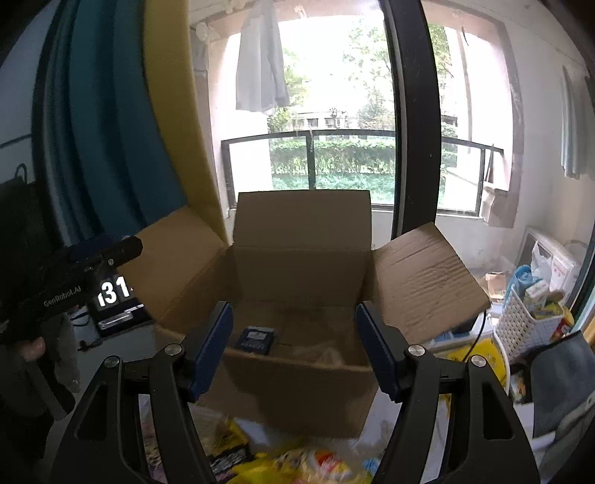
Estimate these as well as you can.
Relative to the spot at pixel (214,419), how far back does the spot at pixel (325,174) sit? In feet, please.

5.1 ft

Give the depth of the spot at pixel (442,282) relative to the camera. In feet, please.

0.7 ft

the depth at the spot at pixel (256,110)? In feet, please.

3.5 ft

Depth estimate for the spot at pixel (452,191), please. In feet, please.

5.2 ft

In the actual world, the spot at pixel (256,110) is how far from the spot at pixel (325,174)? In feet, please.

2.8 ft

